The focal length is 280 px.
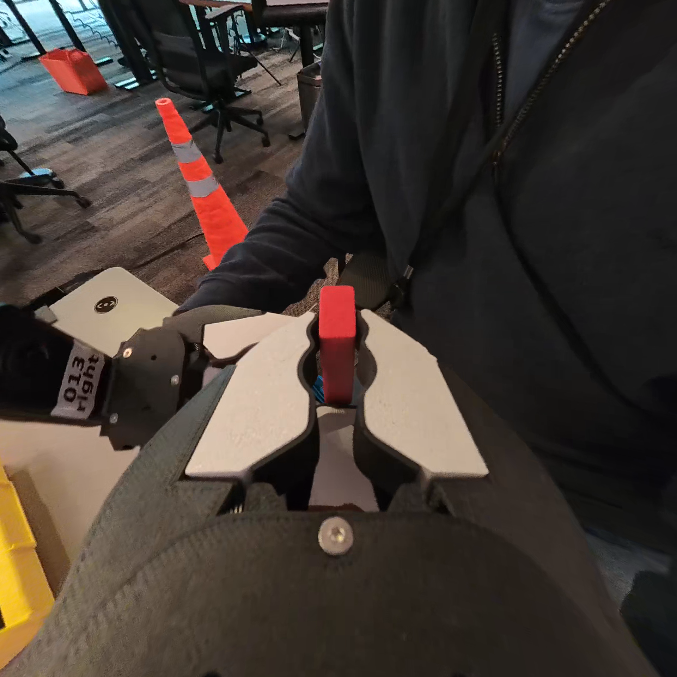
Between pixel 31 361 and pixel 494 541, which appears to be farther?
pixel 31 361

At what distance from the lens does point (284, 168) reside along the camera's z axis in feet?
6.533

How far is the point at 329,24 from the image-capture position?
0.243 meters

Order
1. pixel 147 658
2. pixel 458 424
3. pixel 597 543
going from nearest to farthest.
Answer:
pixel 147 658
pixel 458 424
pixel 597 543

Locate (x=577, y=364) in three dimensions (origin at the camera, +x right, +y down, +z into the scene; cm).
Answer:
(18.0, 1.9, 21.3)

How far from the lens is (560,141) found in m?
0.174

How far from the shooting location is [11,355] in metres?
0.115

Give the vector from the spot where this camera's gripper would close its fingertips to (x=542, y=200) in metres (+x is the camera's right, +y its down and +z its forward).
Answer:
(0.137, -0.082, 0.049)

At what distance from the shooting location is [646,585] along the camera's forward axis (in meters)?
0.251

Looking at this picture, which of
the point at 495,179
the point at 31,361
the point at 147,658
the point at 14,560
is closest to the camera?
the point at 147,658

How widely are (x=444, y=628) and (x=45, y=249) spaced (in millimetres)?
2396

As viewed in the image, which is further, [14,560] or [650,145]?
[14,560]

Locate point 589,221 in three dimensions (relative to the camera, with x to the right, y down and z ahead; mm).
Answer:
(152, -71, 173)

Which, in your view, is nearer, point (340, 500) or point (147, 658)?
point (147, 658)

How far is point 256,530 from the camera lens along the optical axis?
5.0 cm

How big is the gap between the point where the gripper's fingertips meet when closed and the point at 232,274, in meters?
0.206

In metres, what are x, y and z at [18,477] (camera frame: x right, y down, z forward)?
(-0.359, 0.156, 0.319)

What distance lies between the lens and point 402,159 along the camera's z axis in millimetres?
255

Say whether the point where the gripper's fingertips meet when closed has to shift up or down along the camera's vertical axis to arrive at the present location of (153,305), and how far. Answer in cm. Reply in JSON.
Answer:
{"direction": "up", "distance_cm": 4.1}

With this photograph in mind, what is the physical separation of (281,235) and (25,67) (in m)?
5.904

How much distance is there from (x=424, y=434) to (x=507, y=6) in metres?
0.268

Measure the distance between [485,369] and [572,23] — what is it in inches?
9.23

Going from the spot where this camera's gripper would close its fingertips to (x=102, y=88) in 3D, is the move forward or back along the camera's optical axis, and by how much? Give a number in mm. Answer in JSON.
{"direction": "forward", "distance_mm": 2860}

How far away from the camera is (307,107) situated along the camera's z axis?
2028 millimetres

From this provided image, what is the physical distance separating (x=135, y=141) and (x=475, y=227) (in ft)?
10.307

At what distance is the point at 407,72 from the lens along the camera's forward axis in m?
0.218

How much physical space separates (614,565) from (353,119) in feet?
1.610
